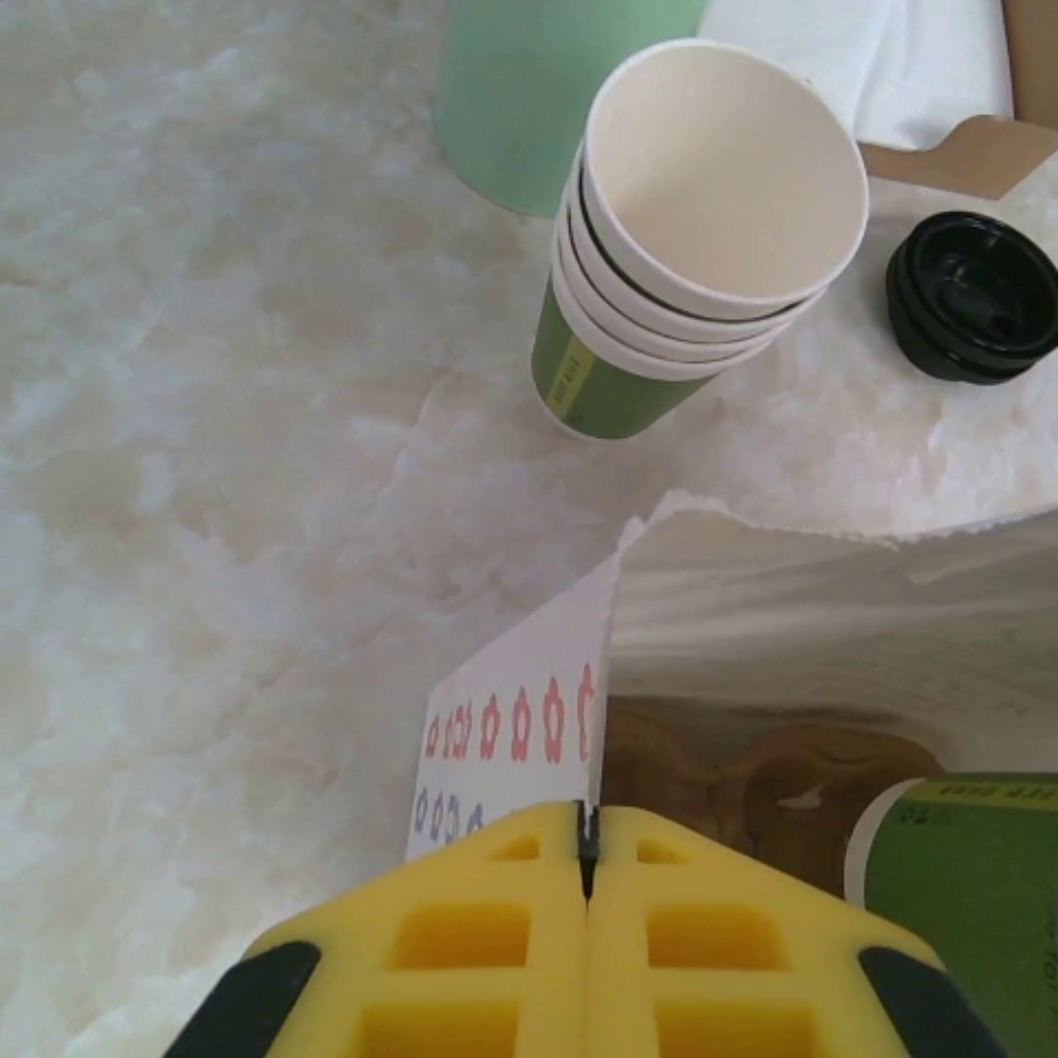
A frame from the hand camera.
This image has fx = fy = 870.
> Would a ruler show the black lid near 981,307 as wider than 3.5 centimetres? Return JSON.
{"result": true}
